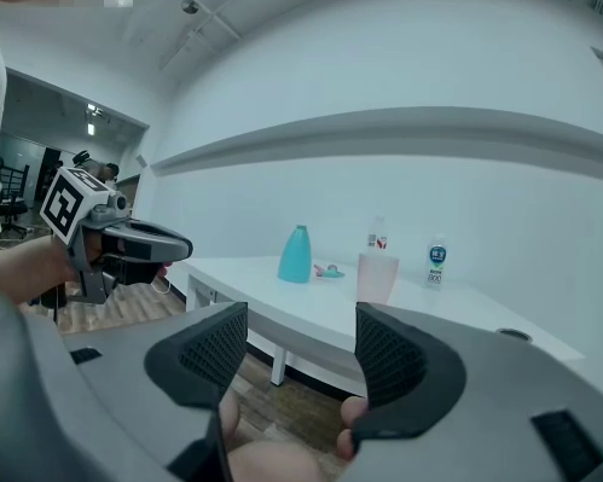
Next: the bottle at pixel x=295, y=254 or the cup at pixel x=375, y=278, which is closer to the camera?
The cup
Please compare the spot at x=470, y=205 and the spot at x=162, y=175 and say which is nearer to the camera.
The spot at x=470, y=205
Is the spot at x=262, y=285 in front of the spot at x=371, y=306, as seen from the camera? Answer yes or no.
No
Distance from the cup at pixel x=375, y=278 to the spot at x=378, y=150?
About 778 millimetres
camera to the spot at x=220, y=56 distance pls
About 1525 millimetres
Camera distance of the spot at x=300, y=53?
About 909 millimetres
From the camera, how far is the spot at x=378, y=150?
About 822 millimetres
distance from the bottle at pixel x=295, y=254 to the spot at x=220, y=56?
About 2819 millimetres
